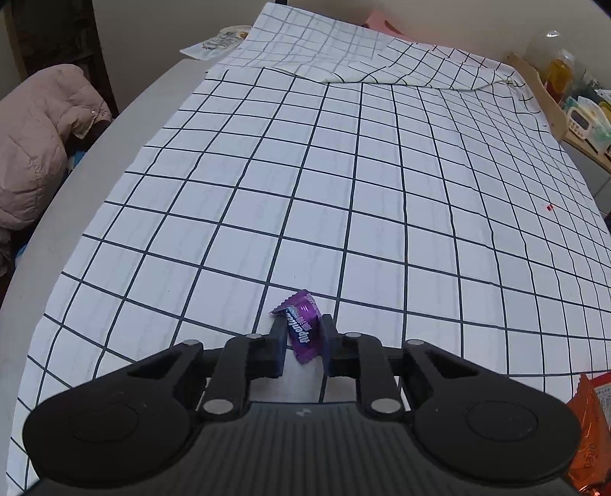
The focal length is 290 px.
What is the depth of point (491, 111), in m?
0.40
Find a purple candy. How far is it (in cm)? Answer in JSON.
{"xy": [300, 309], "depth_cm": 14.3}
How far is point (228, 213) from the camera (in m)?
0.22
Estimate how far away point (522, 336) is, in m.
0.18
